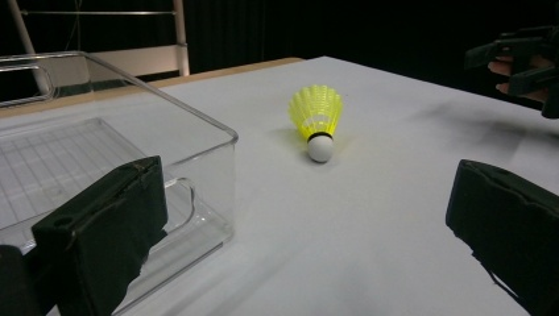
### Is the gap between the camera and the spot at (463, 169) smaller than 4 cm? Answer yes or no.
no

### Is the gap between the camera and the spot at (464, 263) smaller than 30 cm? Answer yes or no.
yes

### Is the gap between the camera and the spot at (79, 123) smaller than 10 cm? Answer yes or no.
no

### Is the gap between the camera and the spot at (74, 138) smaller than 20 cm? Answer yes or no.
no

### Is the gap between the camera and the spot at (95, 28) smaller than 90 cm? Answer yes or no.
no

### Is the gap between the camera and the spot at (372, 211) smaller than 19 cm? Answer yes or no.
no

